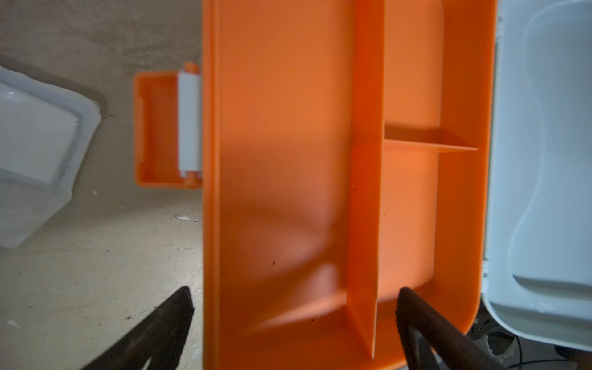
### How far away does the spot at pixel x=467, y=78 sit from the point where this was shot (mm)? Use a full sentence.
From where the picture was taken, the spot at pixel x=467, y=78 is about 112 millimeters away.

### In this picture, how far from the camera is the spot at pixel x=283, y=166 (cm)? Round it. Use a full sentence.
The camera is separated from the spot at pixel x=283, y=166 by 10 centimeters.

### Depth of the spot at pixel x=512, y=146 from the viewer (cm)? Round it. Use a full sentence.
From the viewpoint of this photo, the spot at pixel x=512, y=146 is 13 centimeters away.

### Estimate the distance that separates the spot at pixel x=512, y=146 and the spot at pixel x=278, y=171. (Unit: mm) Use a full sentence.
The estimated distance from the spot at pixel x=278, y=171 to the spot at pixel x=512, y=146 is 143 millimeters.

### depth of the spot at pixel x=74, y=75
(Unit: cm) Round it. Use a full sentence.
The depth of the spot at pixel x=74, y=75 is 16 centimeters.

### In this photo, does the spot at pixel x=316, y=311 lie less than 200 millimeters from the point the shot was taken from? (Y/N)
Y

